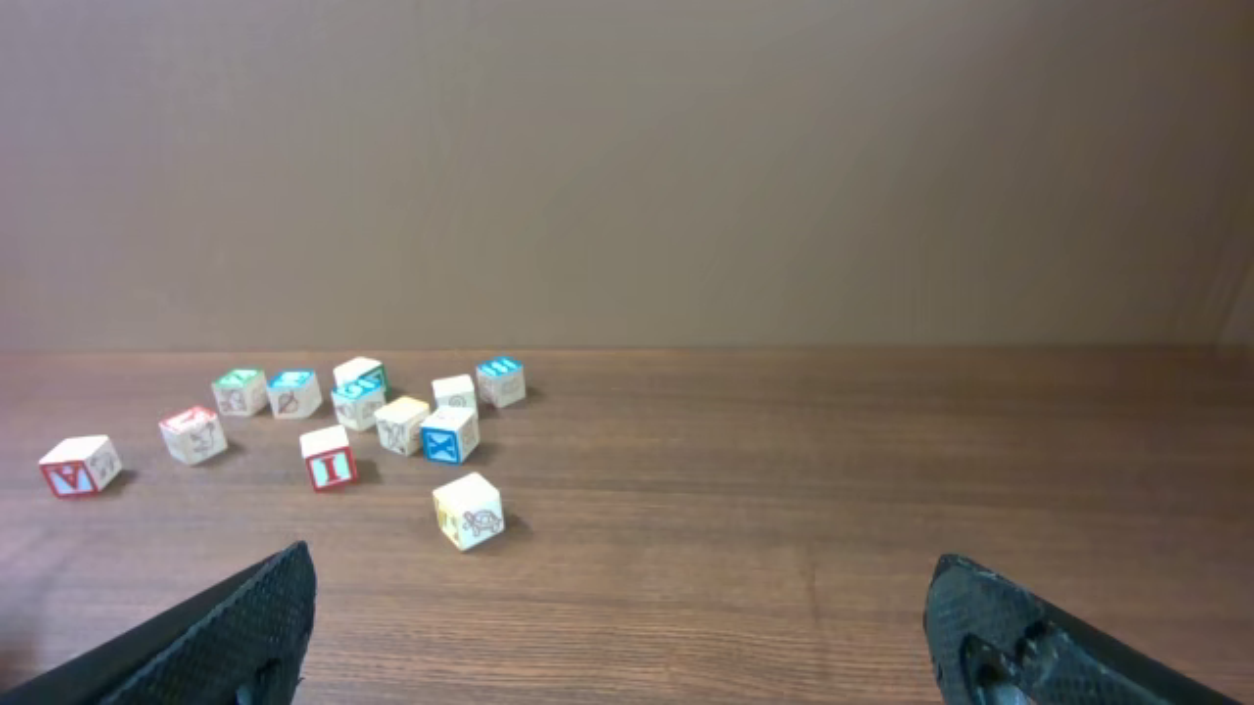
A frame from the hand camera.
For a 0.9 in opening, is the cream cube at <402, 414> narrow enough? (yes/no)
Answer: No
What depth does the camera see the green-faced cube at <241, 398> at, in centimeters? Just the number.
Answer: 53.3
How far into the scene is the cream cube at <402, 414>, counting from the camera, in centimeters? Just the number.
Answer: 47.2
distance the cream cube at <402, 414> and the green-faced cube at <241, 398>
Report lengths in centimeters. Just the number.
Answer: 16.9
